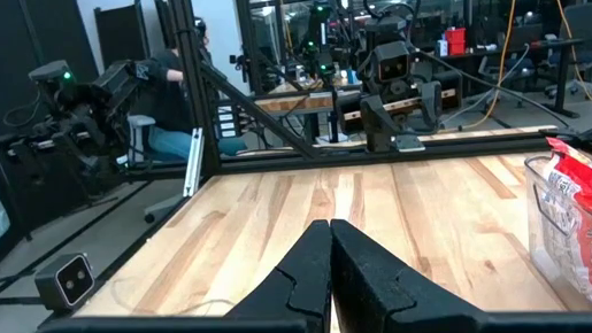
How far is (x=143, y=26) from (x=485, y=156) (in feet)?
11.71

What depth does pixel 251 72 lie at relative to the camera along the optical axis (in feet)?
7.49

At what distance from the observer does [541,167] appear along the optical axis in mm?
347

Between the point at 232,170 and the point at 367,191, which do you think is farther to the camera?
the point at 232,170

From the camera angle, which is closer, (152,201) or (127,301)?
(127,301)

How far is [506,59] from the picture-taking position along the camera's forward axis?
4151 millimetres

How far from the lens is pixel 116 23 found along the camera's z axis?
11.495 ft

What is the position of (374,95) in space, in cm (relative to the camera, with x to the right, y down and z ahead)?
(11.5, -10.4, 55.6)

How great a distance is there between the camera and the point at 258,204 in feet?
2.06

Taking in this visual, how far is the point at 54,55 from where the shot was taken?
3.19 m

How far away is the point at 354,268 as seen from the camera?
7.5cm

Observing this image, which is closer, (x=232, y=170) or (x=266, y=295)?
(x=266, y=295)

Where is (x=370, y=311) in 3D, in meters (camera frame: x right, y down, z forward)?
(0.013, 0.026, 0.066)

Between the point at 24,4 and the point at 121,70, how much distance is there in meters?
2.91

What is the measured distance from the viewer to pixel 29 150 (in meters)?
0.67

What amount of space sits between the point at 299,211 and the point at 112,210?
2923 millimetres

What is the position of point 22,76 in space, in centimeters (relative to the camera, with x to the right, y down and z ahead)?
(-206.5, -68.0, 285.0)

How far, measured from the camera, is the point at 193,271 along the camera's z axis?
1.489 ft

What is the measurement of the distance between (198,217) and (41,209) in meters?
2.87

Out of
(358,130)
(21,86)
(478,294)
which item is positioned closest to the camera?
(478,294)

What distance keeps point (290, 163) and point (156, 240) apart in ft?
1.07

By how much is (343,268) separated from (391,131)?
0.47 meters

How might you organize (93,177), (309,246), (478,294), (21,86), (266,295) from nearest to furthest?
(266,295) < (309,246) < (478,294) < (93,177) < (21,86)
